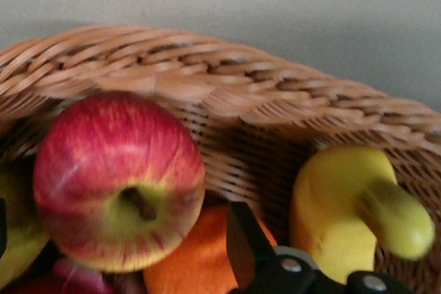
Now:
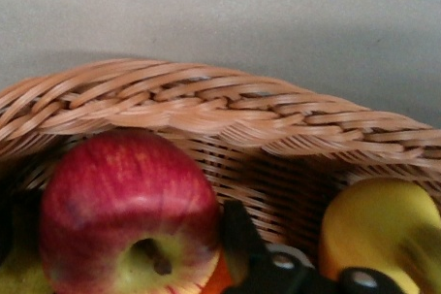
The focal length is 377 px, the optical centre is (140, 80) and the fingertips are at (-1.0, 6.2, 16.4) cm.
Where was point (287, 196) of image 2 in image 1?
[262, 164]
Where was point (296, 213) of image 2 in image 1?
[269, 180]
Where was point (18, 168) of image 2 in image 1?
[11, 130]
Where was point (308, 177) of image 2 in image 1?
[281, 145]
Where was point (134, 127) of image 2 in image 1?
[122, 91]
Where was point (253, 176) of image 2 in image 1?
[231, 144]
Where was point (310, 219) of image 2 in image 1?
[282, 186]
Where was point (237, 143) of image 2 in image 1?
[218, 111]
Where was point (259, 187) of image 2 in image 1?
[236, 155]
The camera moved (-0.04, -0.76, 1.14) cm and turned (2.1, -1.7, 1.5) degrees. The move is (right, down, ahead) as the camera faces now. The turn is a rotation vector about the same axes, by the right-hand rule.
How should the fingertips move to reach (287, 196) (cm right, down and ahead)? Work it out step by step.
Match in image 1: (262, 164)
Lens distortion: small
Corrected for the turn = (262, 164) rotated by (-2.1, 1.7, -1.5) degrees = (278, 176)
Shift in y = 176 - 196 = -20 px
Pixels from centre = 176 - 80 = 96 px
Depth = (focal length * move down - pixels from centre * move ahead) / shift = (377 * (-0.76) - 96 * 1.14) / (-20) = (-286.52 - 109.44) / (-20) = -395.96 / (-20) = 19.8 cm
Right of the camera = (x - centre x) * depth / focal length = (287 - 140) * 19.8 / 377 = 7.7 cm
Down from the camera = (y - centre y) * depth / focal length = (196 - 80) * 19.8 / 377 = 6.1 cm
From the fingertips = (right, down, depth) - fingertips = (7.7, 6.1, 19.8) - (-1.0, 6.2, 16.4) = (8.7, -0.1, 3.4) cm
Is that point where the fingertips would close? no
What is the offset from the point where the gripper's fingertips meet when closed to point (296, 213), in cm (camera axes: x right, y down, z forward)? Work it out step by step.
Match in image 1: (269, 180)
Lens distortion: small
Corrected for the turn = (269, 180) rotated by (-2.1, 1.7, -1.5) degrees = (286, 192)
Shift in y = 192 - 213 = -21 px
Pixels from centre = 192 - 80 = 112 px
Depth = (focal length * move down - pixels from centre * move ahead) / shift = (377 * (-0.76) - 112 * 1.14) / (-21) = (-286.52 - 127.68) / (-21) = -414.2 / (-21) = 19.7 cm
Right of the camera = (x - centre x) * depth / focal length = (296 - 140) * 19.7 / 377 = 8.2 cm
Down from the camera = (y - centre y) * depth / focal length = (213 - 80) * 19.7 / 377 = 6.9 cm
From the fingertips = (right, down, depth) - fingertips = (8.2, 6.9, 19.7) - (-1.0, 6.2, 16.4) = (9.2, 0.7, 3.3) cm
Is that point where the fingertips would close? no
